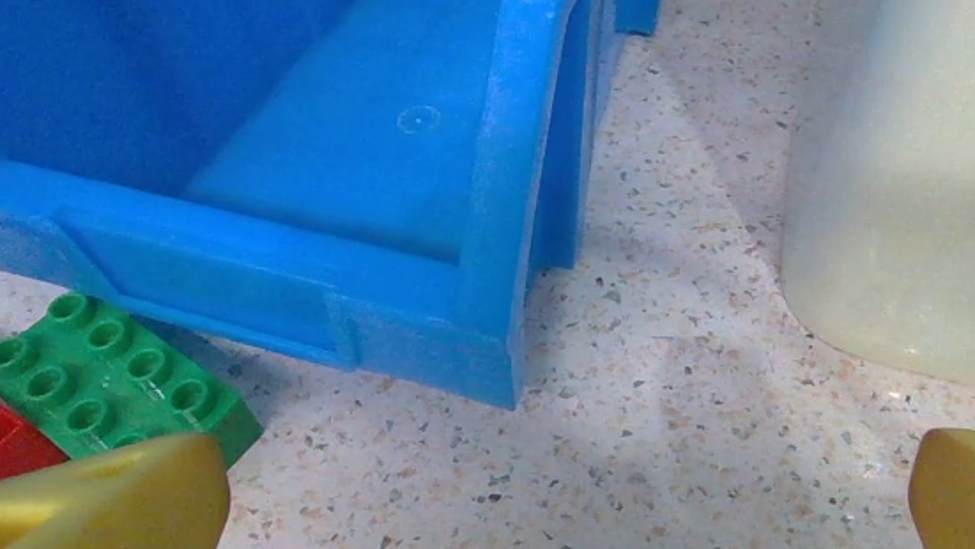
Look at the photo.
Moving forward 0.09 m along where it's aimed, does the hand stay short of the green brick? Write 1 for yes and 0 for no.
0
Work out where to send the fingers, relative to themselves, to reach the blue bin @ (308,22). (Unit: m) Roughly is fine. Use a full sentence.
Expressed in the hand's own frame, the displacement to the blue bin is 0.11 m left, 0.02 m up and 0.22 m forward.
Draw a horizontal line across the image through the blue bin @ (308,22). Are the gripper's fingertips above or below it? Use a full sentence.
In the image, the gripper's fingertips are below the blue bin @ (308,22).
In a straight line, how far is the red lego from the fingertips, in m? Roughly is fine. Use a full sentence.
Measured from the fingertips, the red lego is 0.14 m away.
